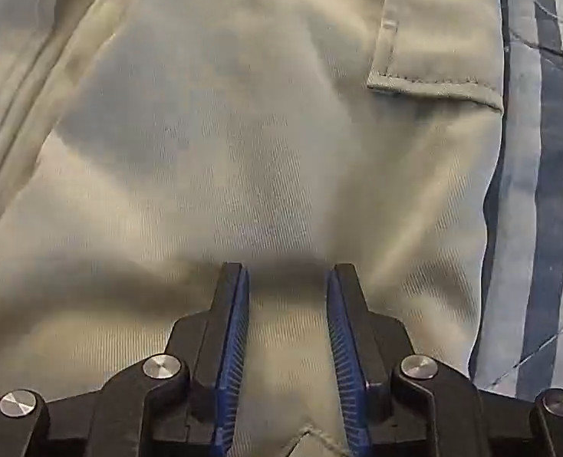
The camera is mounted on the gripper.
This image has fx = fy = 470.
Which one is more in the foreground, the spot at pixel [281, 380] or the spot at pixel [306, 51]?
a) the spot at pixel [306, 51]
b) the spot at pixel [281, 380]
b
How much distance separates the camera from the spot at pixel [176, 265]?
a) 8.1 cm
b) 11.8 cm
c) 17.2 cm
b
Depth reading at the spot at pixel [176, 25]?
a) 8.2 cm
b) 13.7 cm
b
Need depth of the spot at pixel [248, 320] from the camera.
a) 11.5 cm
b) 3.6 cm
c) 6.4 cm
a
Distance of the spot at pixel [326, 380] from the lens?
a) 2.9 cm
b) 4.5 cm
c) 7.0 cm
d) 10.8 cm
d
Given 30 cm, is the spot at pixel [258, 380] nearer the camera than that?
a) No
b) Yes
b
